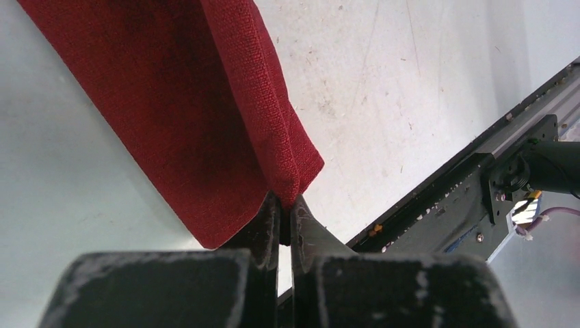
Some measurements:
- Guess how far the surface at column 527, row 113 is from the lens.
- 39.2 cm
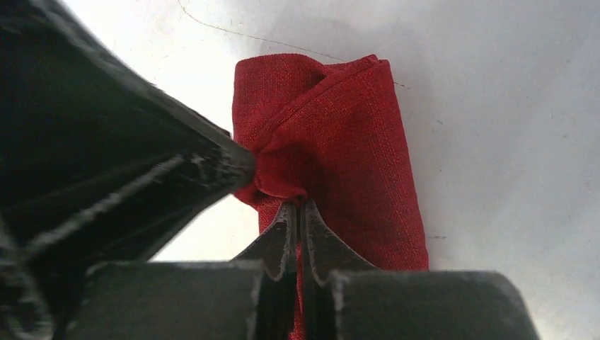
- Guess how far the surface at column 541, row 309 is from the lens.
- 11.3 cm
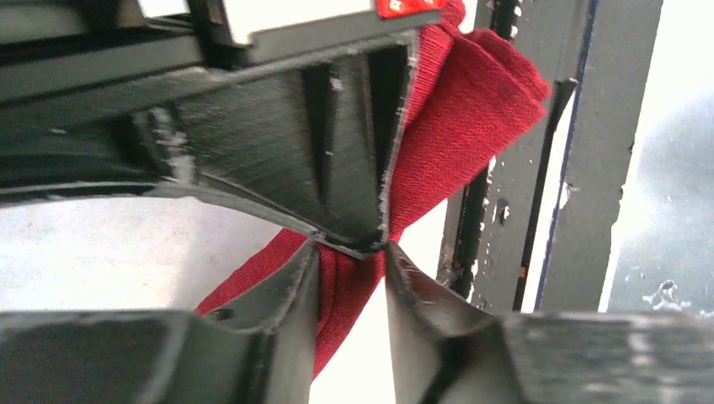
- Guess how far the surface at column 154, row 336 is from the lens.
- 3.3 cm
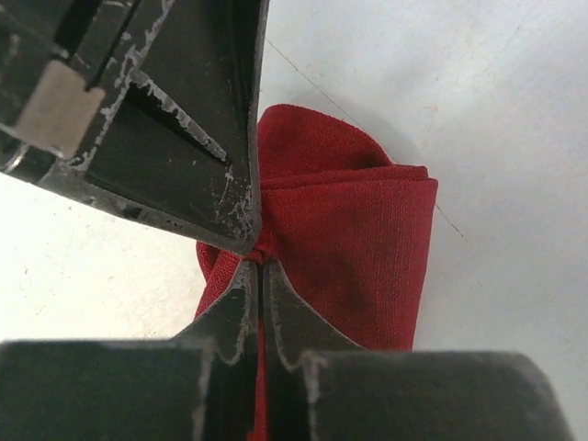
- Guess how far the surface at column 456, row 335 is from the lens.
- 16.9 cm
